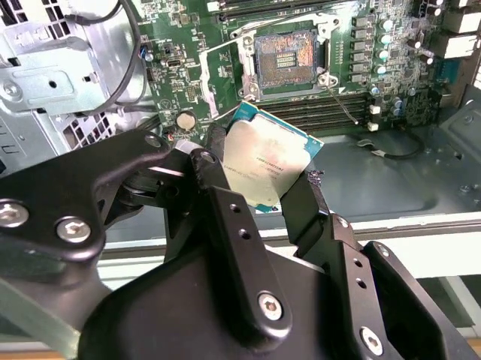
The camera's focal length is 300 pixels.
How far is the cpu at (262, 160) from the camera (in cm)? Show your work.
Real span ≈ 4.1 cm
Edges: (225, 140), (296, 179)
Apparent span = sqrt((296 - 225)^2 + (179 - 140)^2) = 81 px
Depth = focal length * real span / apparent span = 300 * 4.1 / 81 = 15.2 cm
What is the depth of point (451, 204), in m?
0.235
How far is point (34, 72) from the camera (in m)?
0.225
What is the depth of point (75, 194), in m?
0.070
